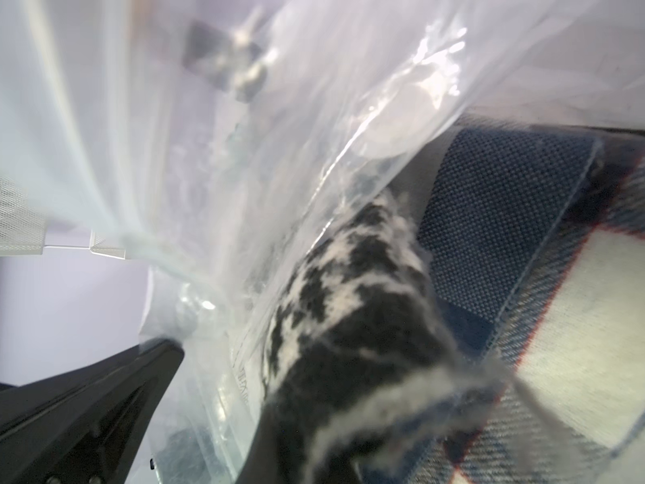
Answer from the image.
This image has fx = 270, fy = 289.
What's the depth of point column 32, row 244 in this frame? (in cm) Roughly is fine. 42 centimeters
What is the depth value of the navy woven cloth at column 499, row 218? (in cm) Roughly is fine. 12 centimeters
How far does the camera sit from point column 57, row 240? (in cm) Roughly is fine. 47 centimeters
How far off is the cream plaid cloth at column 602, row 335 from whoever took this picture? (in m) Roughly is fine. 0.11 meters
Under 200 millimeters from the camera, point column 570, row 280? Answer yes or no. Yes
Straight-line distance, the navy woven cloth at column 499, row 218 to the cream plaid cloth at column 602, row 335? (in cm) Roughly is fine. 5 centimeters
